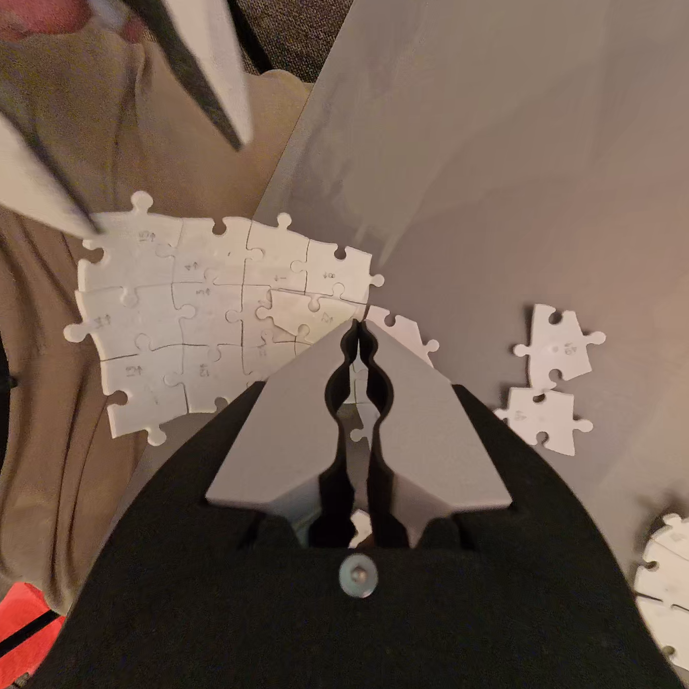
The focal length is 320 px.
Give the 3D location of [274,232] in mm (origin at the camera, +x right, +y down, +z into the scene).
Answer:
(-29, -48, 140)

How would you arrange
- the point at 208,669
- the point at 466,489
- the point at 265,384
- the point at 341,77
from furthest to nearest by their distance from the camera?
the point at 341,77 → the point at 265,384 → the point at 466,489 → the point at 208,669

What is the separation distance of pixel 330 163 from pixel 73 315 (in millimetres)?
231

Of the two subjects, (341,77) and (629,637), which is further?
(341,77)

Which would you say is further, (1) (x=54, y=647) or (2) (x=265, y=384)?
(2) (x=265, y=384)

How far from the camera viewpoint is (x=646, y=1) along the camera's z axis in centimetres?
12.5

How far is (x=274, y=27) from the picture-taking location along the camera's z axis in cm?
87.0

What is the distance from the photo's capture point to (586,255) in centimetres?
13.4

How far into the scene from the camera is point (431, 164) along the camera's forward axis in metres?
0.15

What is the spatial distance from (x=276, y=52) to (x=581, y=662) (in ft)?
3.87

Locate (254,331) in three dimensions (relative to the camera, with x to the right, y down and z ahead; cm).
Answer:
(-4.1, -0.6, 14.8)

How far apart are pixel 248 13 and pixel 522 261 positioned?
1.16 m

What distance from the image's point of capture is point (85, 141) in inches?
8.33

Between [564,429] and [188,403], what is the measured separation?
0.535 feet

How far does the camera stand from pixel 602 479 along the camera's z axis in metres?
0.14

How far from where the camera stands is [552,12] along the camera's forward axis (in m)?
0.13

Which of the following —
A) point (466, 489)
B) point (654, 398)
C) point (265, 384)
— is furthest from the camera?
point (654, 398)

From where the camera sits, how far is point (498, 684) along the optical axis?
3.8 cm

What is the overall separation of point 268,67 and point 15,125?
704mm

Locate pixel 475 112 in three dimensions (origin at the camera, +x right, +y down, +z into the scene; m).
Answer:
(0.058, -0.101, 0.142)

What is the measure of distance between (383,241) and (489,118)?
2.65 inches

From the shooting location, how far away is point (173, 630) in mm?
43

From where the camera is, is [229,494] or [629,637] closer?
[629,637]
